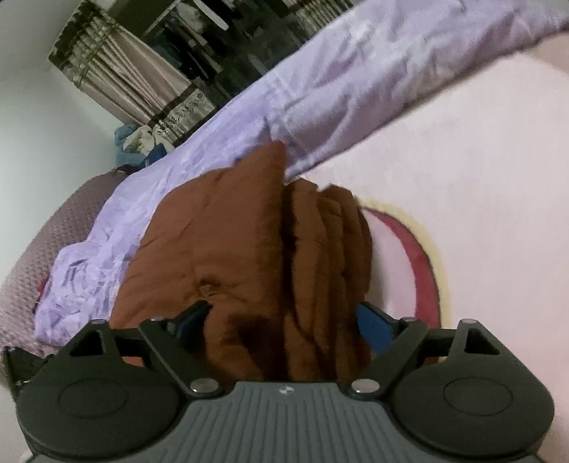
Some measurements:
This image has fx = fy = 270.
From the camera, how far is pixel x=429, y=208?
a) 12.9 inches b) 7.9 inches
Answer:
b)
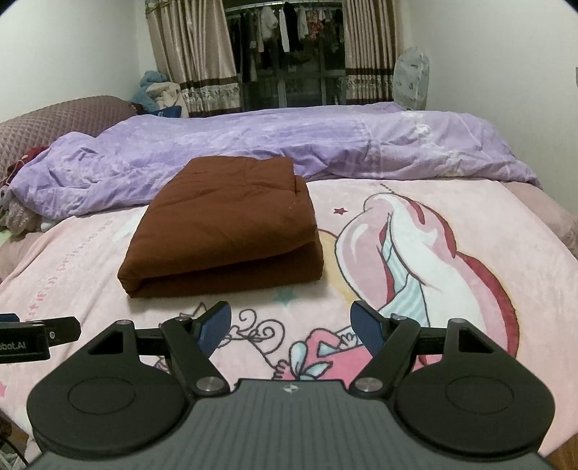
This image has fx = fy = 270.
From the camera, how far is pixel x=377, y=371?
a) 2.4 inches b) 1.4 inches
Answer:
a)
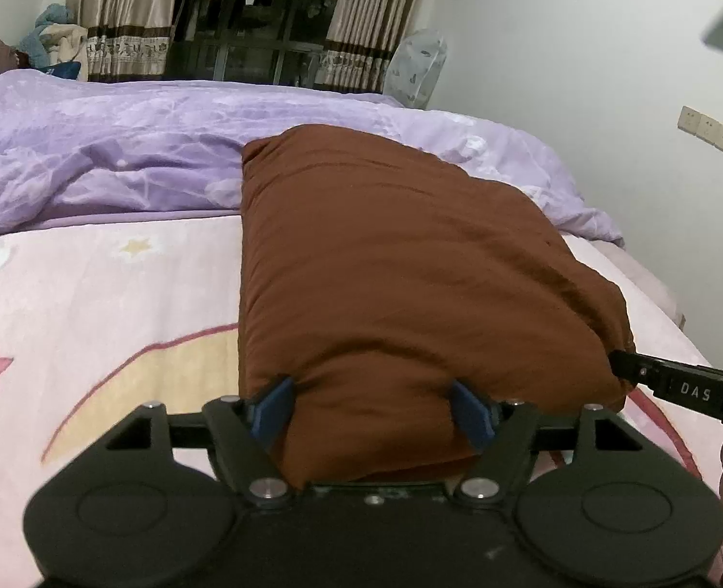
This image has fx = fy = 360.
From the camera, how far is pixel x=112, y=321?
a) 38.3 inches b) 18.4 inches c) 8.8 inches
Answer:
c)
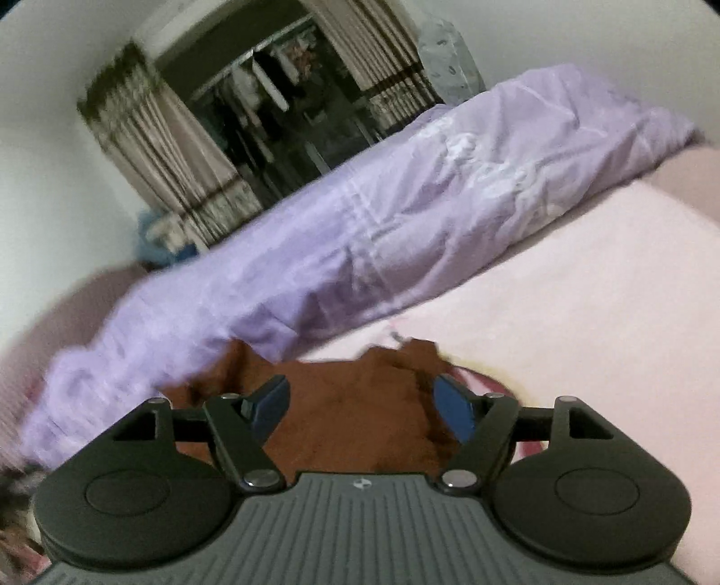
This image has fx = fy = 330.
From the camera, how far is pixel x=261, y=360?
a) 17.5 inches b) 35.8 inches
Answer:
a)
